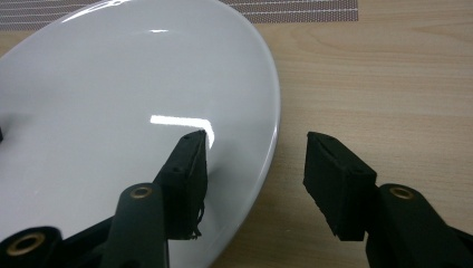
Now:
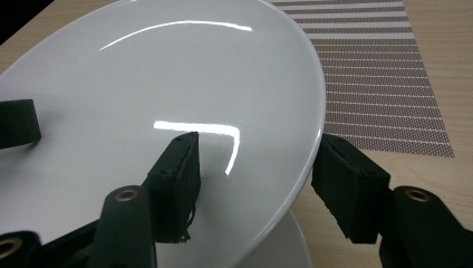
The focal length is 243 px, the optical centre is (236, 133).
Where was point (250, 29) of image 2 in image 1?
out of view
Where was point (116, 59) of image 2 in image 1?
out of view
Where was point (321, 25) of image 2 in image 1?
out of view
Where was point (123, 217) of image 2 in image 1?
on the gripper
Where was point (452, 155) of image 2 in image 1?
[356, 19]
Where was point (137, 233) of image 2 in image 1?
on the gripper
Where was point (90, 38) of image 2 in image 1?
out of view
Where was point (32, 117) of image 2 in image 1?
moved
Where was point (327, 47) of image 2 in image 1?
out of view
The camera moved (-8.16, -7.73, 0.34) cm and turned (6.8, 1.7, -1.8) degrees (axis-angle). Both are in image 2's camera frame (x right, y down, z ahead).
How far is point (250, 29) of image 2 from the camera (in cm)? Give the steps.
Match in image 1: out of view, so can't triangulate
Depth by eye: about 13.9 cm
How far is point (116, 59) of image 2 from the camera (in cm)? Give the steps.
Match in image 1: out of view, so can't triangulate
Depth by eye: about 16.9 cm
